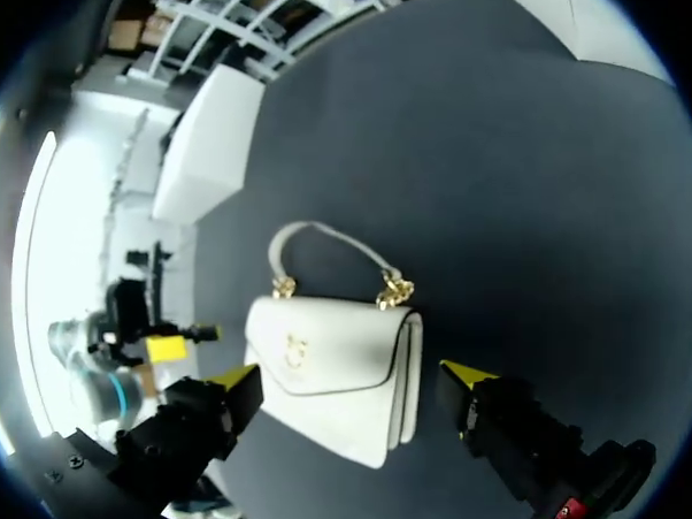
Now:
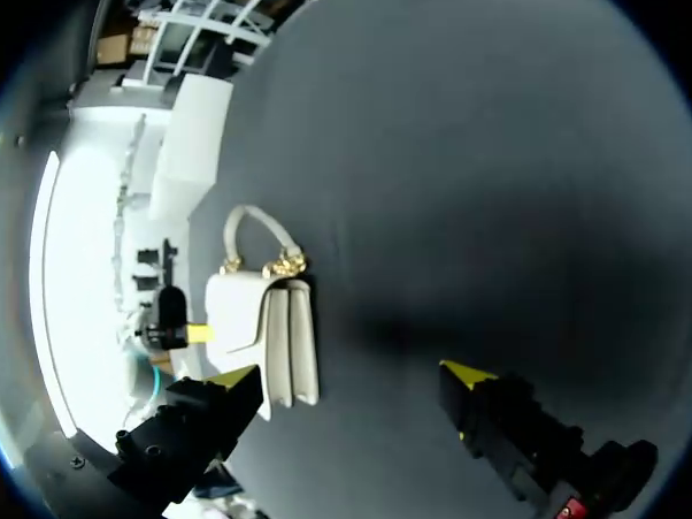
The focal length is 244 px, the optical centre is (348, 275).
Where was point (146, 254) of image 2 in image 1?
[136, 256]
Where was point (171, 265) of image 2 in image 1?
[161, 270]
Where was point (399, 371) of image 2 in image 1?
hidden
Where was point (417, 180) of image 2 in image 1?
[525, 224]
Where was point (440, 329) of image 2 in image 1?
[538, 351]
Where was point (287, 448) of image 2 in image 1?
[332, 477]
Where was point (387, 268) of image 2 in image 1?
[496, 300]
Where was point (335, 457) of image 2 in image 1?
[402, 481]
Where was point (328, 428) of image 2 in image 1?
[400, 455]
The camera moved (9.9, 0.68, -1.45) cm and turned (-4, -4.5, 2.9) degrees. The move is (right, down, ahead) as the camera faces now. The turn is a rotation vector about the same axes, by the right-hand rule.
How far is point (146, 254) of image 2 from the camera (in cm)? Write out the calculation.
Match in image 1: (136, 256)
Lens distortion: too large to triangulate
Estimated depth: about 146.4 cm
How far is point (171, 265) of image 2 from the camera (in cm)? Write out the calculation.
Match in image 1: (161, 270)
Lens distortion: too large to triangulate
Estimated depth: about 143.1 cm
